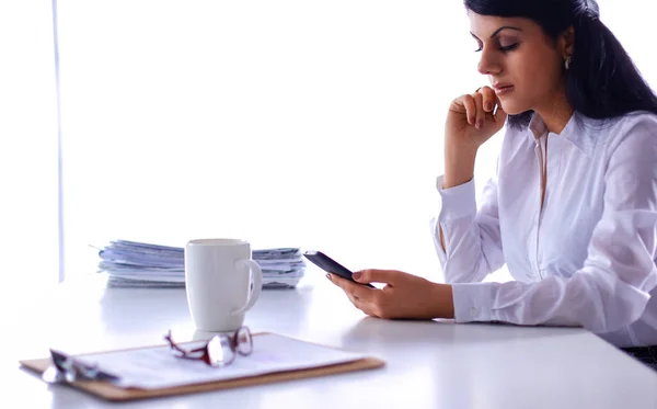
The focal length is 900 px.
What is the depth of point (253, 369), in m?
0.908
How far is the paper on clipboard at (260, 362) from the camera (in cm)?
97.4
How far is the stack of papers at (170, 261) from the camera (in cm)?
166.8
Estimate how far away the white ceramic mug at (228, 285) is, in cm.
123.3
